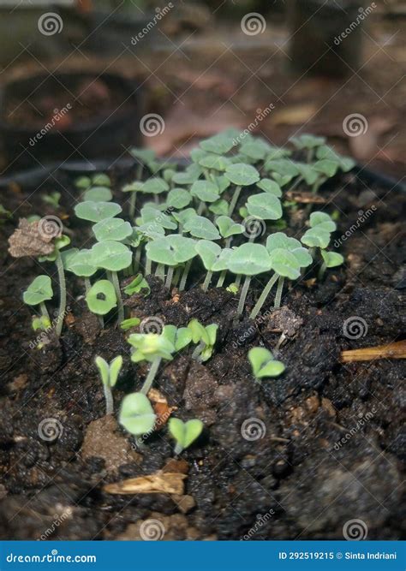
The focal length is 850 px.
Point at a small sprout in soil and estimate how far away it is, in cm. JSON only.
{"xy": [150, 353], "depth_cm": 15.9}
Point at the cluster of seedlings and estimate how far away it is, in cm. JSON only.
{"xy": [187, 245], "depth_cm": 17.6}
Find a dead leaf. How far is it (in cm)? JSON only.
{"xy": [150, 484], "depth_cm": 16.2}
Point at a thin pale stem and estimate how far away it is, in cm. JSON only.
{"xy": [61, 295], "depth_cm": 18.2}
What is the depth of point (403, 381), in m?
0.177
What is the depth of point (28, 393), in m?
0.177
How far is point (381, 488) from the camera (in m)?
0.157
